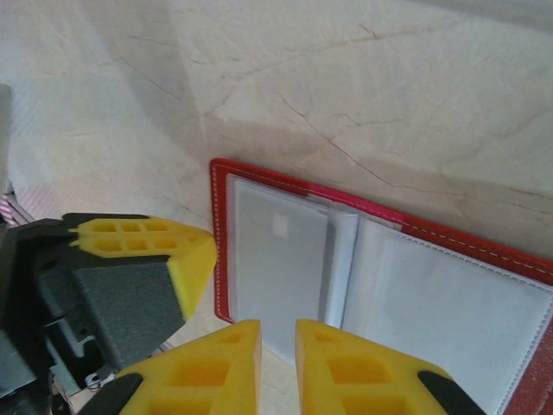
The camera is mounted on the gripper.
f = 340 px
please estimate depth for the surface at (490,258) 0.104 m
please estimate depth for the surface at (239,332) 0.081 m
please estimate depth for the surface at (232,357) 0.070 m
please estimate depth for the surface at (475,284) 0.108 m
